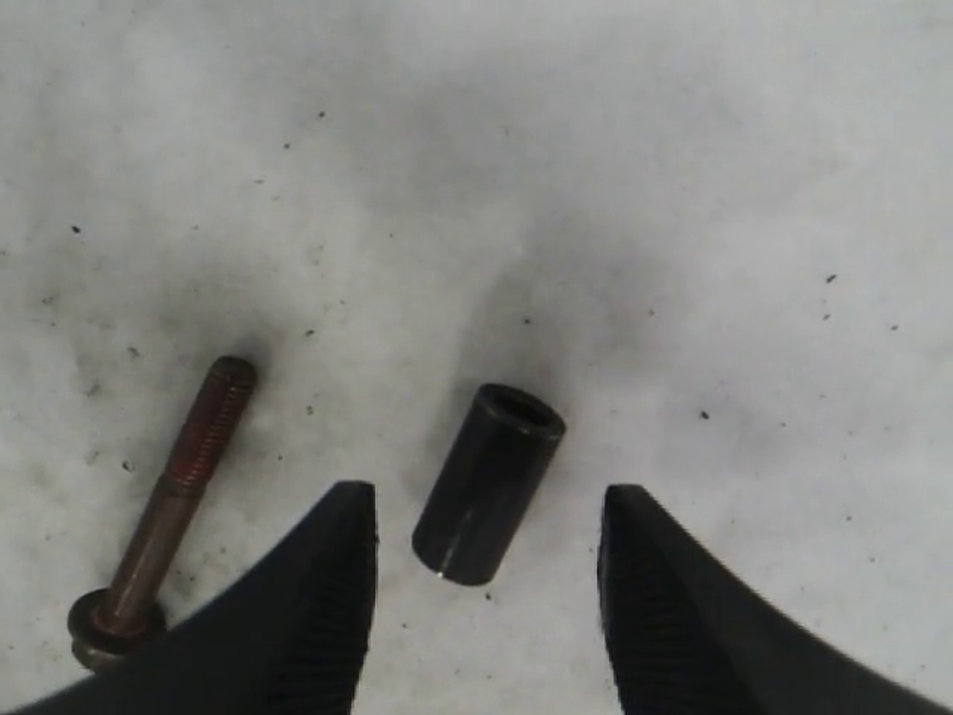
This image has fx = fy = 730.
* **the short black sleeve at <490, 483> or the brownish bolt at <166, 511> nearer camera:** short black sleeve
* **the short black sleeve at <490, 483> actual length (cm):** 4
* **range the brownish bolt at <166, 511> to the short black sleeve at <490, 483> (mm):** 72
